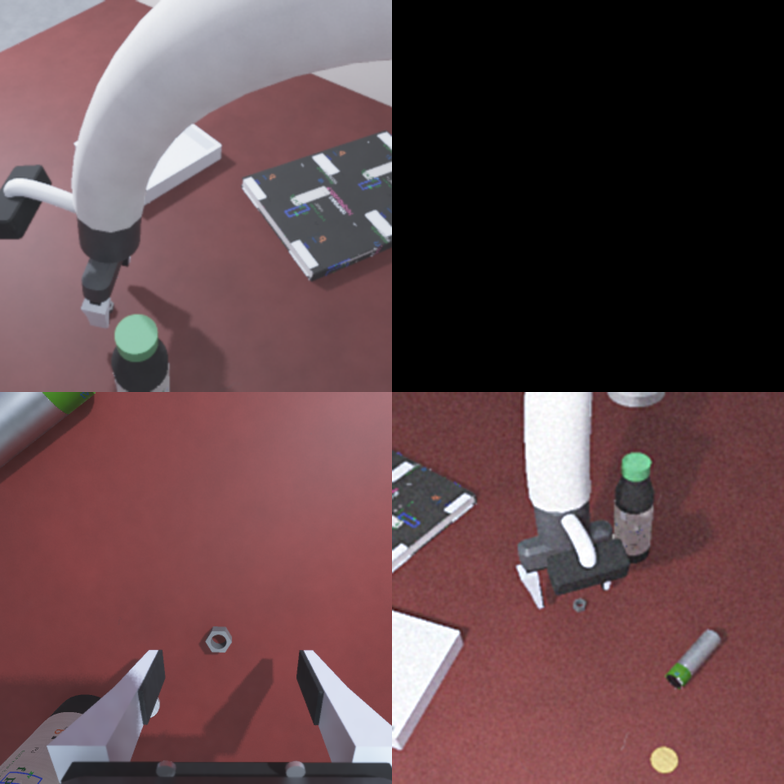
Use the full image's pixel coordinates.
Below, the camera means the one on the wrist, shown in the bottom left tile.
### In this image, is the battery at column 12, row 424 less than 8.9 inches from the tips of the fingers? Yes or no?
Yes

